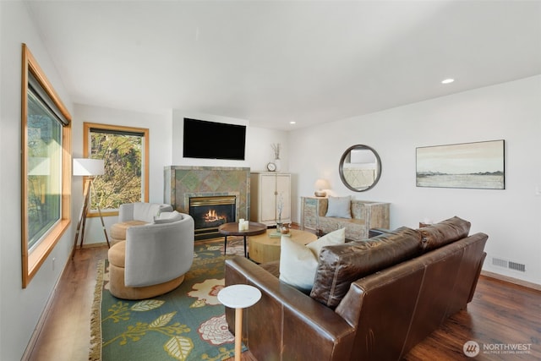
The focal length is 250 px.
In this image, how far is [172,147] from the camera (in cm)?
475

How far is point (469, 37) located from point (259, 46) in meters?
1.89

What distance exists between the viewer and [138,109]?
477cm

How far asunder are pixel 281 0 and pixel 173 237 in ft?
7.68

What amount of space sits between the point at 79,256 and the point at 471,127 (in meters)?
6.22

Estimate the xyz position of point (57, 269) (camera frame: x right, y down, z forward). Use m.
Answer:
(-2.51, 1.05, 2.97)

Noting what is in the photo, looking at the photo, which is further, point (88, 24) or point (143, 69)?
point (143, 69)

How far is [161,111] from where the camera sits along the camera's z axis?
192 inches

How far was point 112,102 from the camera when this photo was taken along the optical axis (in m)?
4.35

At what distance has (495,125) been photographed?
133 inches

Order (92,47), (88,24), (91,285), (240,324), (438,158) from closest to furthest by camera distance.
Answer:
(240,324) < (88,24) < (92,47) < (91,285) < (438,158)

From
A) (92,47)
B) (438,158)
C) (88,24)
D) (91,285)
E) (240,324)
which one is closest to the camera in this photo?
(240,324)

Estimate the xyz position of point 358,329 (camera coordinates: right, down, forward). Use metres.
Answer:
(0.42, 0.70, 1.19)

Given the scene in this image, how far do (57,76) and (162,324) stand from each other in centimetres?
315

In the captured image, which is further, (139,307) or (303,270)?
(139,307)

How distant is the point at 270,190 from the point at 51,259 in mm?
4176

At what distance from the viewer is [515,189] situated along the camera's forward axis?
3.23 m

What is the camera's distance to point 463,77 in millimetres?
3129

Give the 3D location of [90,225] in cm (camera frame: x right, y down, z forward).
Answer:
(-323, 81, 454)

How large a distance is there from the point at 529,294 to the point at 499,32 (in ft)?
9.24

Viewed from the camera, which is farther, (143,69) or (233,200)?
(233,200)

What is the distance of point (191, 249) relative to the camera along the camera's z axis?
9.83 feet

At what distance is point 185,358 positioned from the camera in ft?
5.82
